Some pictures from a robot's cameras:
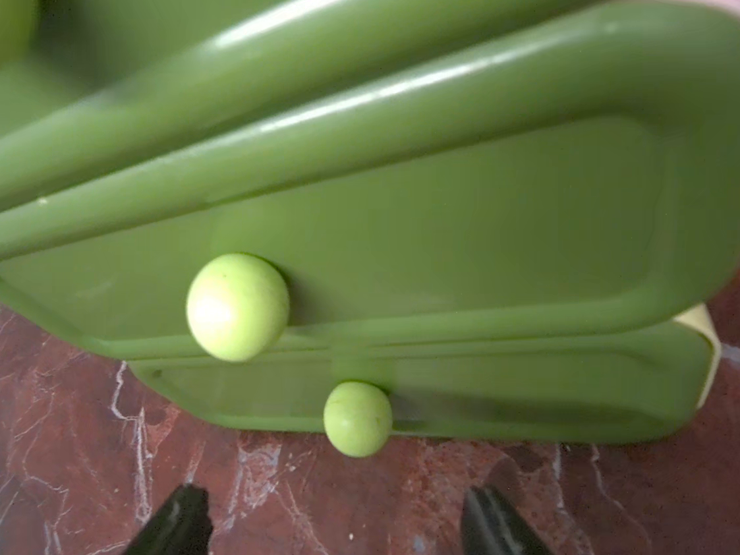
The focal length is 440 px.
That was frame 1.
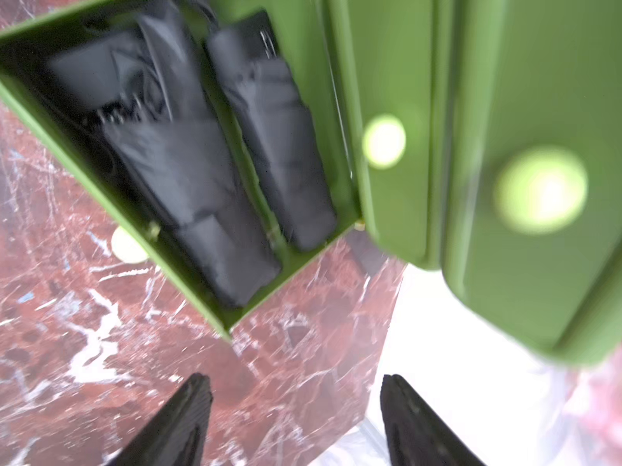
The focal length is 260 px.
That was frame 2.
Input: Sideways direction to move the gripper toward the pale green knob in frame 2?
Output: right
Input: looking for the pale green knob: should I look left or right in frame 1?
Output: left
